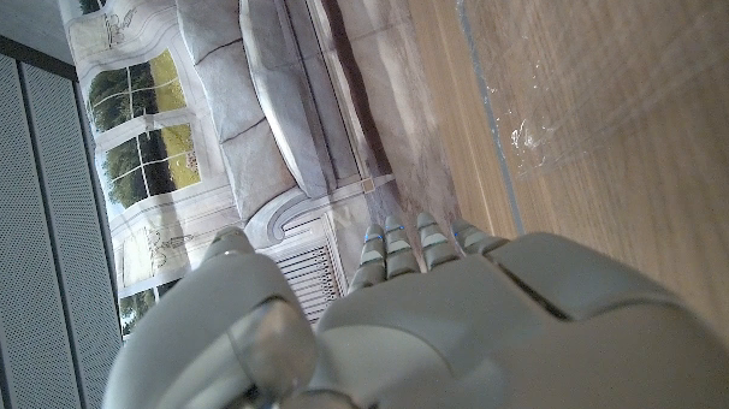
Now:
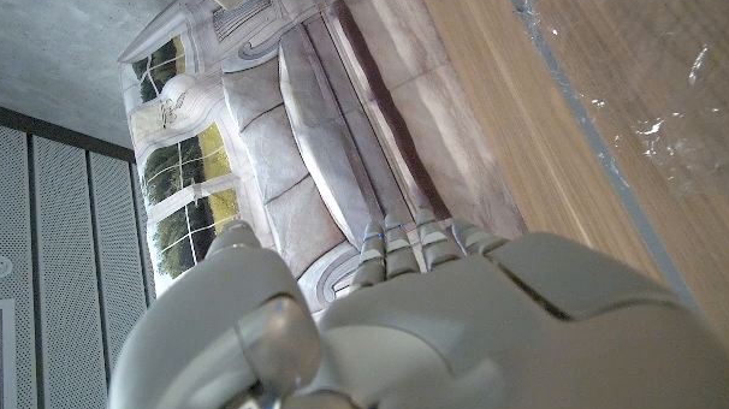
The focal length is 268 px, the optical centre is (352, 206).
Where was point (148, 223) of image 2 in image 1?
[96, 150]
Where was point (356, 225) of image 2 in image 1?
[307, 172]
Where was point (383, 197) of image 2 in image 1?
[333, 148]
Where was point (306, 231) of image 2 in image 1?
[260, 174]
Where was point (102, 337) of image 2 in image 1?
[55, 262]
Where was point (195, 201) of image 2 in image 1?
[147, 133]
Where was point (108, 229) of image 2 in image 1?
[53, 153]
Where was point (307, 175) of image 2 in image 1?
[263, 118]
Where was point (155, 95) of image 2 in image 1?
[98, 7]
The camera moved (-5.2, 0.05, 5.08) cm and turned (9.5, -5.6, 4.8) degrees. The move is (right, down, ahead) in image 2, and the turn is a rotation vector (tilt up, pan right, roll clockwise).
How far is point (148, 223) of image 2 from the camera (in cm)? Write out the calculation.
In image 1: (96, 150)
Lens distortion: small
With the camera's turn undone = (96, 150) rotated by (-9.5, 5.6, -4.8) degrees = (143, 216)
Parallax in y = 216 - 223 = -7 px, too small to triangulate
Estimated depth ~ 70.0 cm
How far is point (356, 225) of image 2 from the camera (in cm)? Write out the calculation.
In image 1: (307, 172)
Lens distortion: small
With the camera's turn undone = (307, 172) rotated by (-9.5, 5.6, -4.8) degrees = (333, 219)
Parallax in x = 333 - 356 = -23 px
Pixels from centre = 333 - 352 = -19 px
Depth = (focal length * move right - pixels from centre * move ahead) / parallax = (268 * (-5.2) - (-19) * 5.08) / (-23) = (-1393.6 - (-96.52)) / (-23) = -1297.08 / (-23) = 56.4 cm
